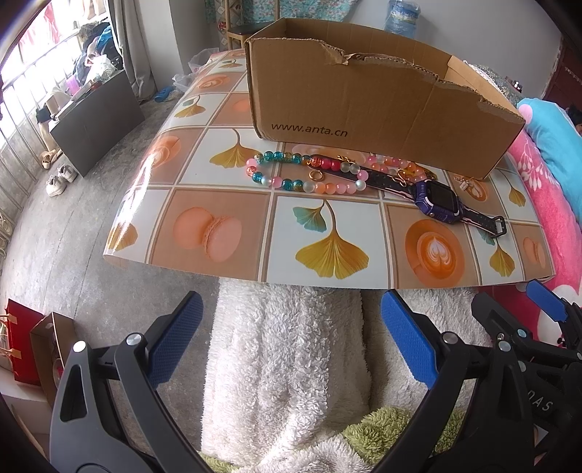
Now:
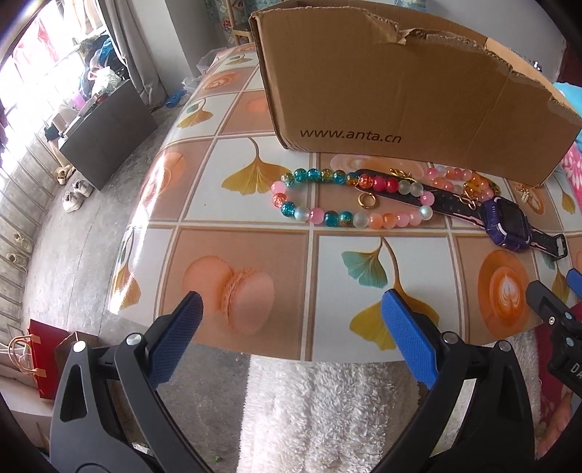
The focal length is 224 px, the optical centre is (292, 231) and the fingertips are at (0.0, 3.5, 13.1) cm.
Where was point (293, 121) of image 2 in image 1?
[267, 117]
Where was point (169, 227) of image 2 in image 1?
[166, 188]
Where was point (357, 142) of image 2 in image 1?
[313, 135]
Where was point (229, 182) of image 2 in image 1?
[215, 159]
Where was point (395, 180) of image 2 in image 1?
[338, 161]
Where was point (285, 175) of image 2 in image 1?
[257, 155]
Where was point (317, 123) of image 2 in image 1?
[284, 119]
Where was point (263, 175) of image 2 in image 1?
[241, 156]
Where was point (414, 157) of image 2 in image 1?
[358, 148]
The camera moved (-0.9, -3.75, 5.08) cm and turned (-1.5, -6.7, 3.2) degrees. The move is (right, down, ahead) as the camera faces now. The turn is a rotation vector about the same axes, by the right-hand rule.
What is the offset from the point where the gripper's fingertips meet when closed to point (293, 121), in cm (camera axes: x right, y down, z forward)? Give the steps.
In image 1: (267, 117)
Lens distortion: too large to triangulate
Estimated depth ≈ 14.7 cm
Right of the camera ≈ 0.1 cm
Down from the camera ≈ -7.9 cm
Offset = (right, down, depth) - fingertips = (0.1, -7.9, 14.7) - (0.0, 3.5, 13.1) = (0.1, -11.4, 1.6) cm
Between the fingers? no
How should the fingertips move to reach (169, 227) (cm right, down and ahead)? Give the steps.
In image 1: (166, 188)
Lens distortion: too large to triangulate
Estimated depth ≈ 15.3 cm
Right of the camera ≈ -9.4 cm
Down from the camera ≈ -0.3 cm
Offset = (right, down, depth) - fingertips = (-9.4, -0.3, 15.3) - (0.0, 3.5, 13.1) = (-9.4, -3.8, 2.2) cm
Between the fingers? no
